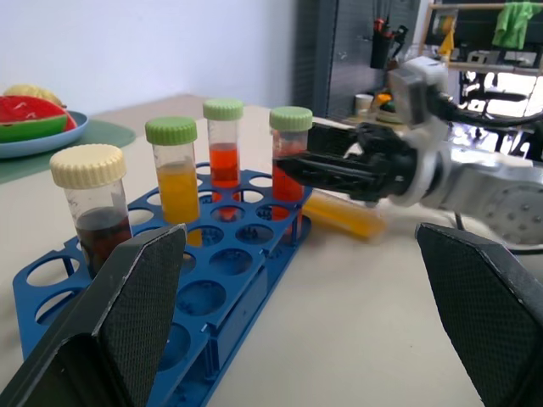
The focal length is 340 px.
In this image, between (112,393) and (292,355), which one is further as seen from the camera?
(292,355)

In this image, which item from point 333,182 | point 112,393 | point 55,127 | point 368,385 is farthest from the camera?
point 55,127

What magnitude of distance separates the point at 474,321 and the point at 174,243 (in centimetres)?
7.5

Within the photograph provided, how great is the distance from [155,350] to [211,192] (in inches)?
9.21

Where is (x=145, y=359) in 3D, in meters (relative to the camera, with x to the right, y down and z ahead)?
(-0.027, 0.033, 0.071)

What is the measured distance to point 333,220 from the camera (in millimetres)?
327

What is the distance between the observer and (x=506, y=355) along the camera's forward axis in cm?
6.4

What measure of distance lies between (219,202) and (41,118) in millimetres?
371

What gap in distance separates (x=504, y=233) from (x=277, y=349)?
0.206 meters

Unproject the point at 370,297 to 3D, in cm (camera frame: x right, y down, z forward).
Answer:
(7.4, 6.9, 25.1)

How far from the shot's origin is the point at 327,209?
333 millimetres

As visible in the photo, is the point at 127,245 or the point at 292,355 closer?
the point at 127,245

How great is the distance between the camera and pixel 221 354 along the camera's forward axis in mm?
183

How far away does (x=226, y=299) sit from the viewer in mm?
184

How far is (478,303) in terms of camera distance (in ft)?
0.237

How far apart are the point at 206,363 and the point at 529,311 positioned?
15.4 centimetres

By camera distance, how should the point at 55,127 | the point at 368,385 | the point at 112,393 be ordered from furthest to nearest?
the point at 55,127 → the point at 368,385 → the point at 112,393

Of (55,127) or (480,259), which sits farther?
(55,127)

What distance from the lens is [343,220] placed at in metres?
0.322

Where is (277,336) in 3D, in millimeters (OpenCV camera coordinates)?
(4, 85, 218)

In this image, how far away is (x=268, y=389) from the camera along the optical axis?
0.186m

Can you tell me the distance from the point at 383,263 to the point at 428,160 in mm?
92

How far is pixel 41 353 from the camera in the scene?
5.3 cm
